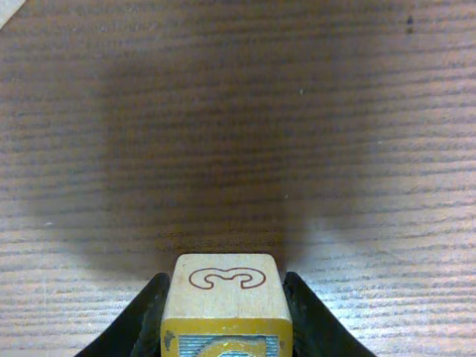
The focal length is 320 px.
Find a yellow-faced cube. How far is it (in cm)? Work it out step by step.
Location: (225, 313)
Edge pixels: (166, 305), (287, 305)
Size in pixels = 287 - 166 = 121 px
Real size ≈ 2.8 cm
Depth = focal length * real size / size in pixels = 320 * 2.8 / 121 = 7.4 cm
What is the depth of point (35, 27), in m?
0.085
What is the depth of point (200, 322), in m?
0.070
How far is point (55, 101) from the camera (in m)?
0.090
